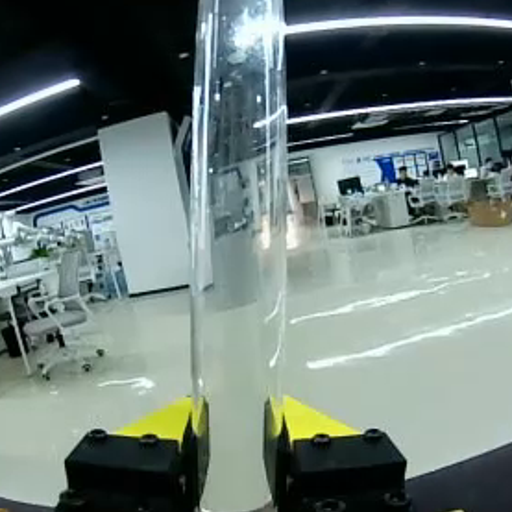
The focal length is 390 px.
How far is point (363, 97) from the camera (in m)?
4.91
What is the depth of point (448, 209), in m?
5.48
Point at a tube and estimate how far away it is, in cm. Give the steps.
Pixel: (241, 115)
Edge pixels: (191, 282), (285, 282)
Size in the image = 285 - 191 = 94 px
Physical size ~ 2.1 cm
Depth = focal length * physical size / size in the image = 390 * 2.1 / 94 = 8.7 cm
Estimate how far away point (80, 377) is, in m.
2.56
